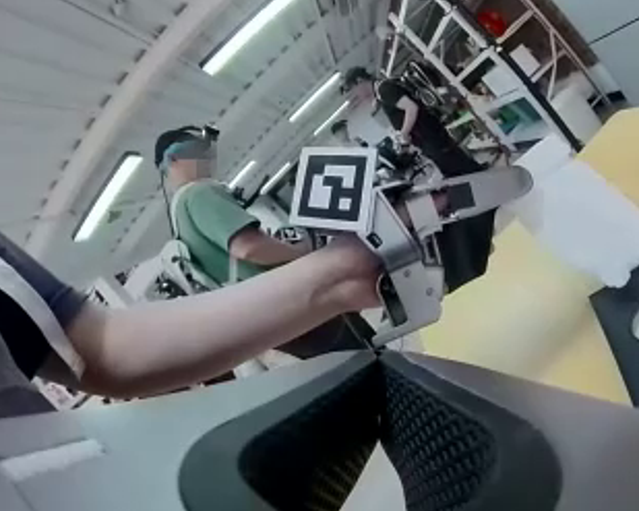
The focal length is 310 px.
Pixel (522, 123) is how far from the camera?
259.3 centimeters

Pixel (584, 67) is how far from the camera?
160.4 centimeters

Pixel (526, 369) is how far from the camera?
30.0 centimeters

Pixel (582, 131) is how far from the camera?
158.6 centimeters

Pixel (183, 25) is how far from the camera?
198.0 centimeters

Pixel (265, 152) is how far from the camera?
473.5 centimeters

